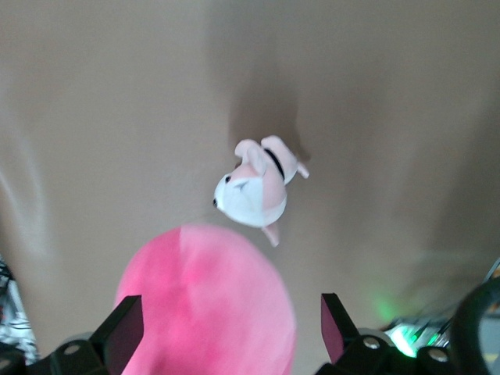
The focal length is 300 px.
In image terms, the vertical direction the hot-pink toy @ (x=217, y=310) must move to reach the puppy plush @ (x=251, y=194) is up.
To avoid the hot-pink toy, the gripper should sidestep right.
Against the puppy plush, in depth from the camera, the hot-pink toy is closer.
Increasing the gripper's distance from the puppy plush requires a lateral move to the left.
